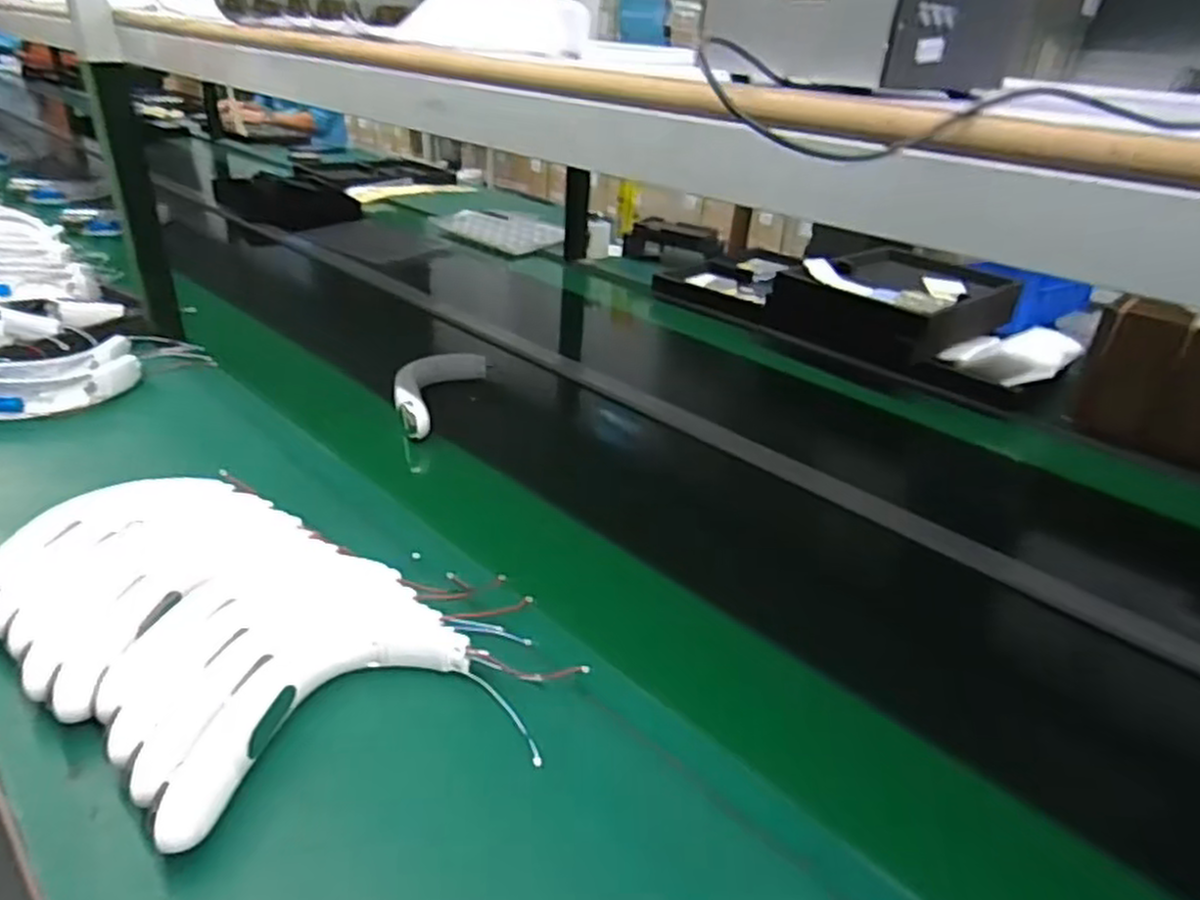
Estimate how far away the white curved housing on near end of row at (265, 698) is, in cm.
55.0
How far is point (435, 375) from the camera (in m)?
1.031
